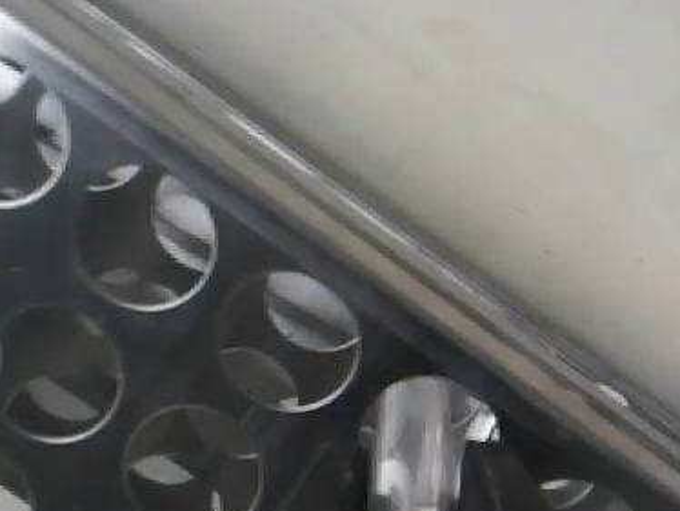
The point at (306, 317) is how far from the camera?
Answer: It's roughly 13.8 centimetres from the lens.
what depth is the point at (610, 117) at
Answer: Depth: 21.1 centimetres.
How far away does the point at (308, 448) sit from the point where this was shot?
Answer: Maybe 13.8 centimetres.
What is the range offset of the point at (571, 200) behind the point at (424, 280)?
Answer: 7.5 centimetres.
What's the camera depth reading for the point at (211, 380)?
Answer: Depth: 13.9 centimetres.
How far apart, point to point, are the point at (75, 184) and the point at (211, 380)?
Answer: I get 3.6 centimetres.
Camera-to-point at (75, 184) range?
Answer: Close to 13.8 centimetres.
